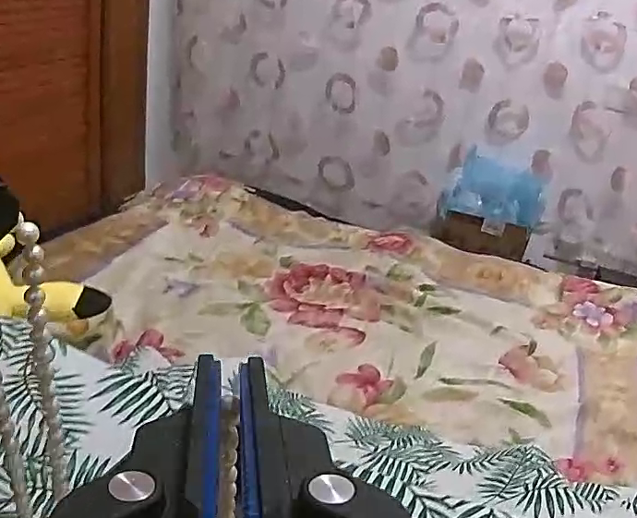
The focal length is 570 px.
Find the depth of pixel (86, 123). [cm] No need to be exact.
135 centimeters
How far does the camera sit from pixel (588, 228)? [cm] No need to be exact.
194 centimeters
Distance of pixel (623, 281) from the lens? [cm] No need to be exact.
189 centimeters
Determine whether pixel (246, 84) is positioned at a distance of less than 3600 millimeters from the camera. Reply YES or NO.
YES
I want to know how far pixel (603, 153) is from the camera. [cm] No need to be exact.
185 centimeters
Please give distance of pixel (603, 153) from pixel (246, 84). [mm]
1416 millimeters
